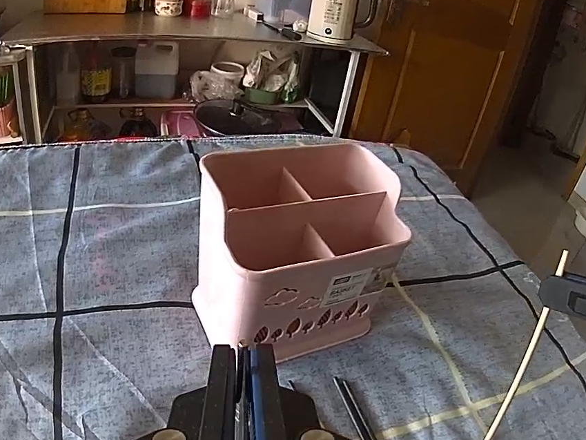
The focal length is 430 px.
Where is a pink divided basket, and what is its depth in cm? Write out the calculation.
Position in the image: (299, 247)
Edges: (291, 145), (308, 352)
Size in pixels = √((308 − 291)² + (352 − 145)²) = 208 px
Real size ≈ 17.2 cm
Depth = focal length × real size ÷ size in pixels = 430 × 17.2 ÷ 208 = 35.6 cm
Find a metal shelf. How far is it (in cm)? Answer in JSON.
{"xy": [196, 30], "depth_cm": 115.5}
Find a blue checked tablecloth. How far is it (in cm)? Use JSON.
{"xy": [10, 351], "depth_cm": 30.4}
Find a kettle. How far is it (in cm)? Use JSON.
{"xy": [341, 5], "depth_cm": 112.2}
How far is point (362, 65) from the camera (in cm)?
141.0
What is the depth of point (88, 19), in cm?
119.3
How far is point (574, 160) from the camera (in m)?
2.995
